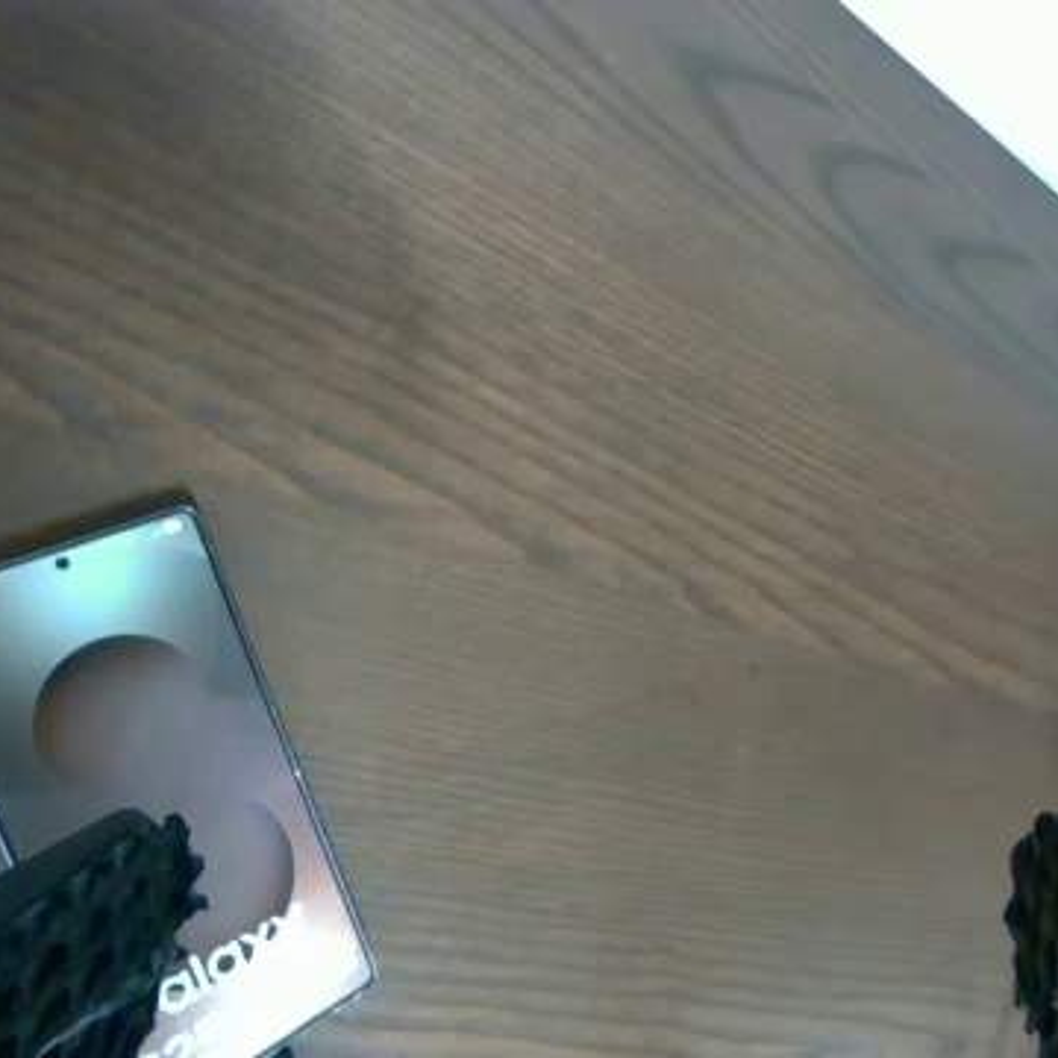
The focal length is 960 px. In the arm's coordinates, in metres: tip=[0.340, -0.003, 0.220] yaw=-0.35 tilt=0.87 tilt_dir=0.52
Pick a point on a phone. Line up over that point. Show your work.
Phone: at (83, 645)
Spot straight below the gripper: (119, 746)
Gap right in the picture ≈ -0.012 m
Gap up in the picture ≈ 0.029 m
Picture right, in the arm's axes = (cos(yaw), sin(yaw)) = (cos(-0.35), sin(-0.35)) = (0.939, -0.343)
Picture up, in the arm's axes = (-sin(yaw), cos(yaw)) = (0.343, 0.939)
Move = gap right × picture right + gap up × picture up = -0.012 × (0.939, -0.343) + 0.029 × (0.343, 0.939) = (-0.001, 0.031) m
New position = tip + move = (0.340, -0.003) + (-0.001, 0.031) = (0.339, 0.028) m
Length of the move = √((-0.001)² + 0.031²) = 0.031 m
Lined up before the move (within 0.02 m)? 0.031 ≥ 0.02, so no
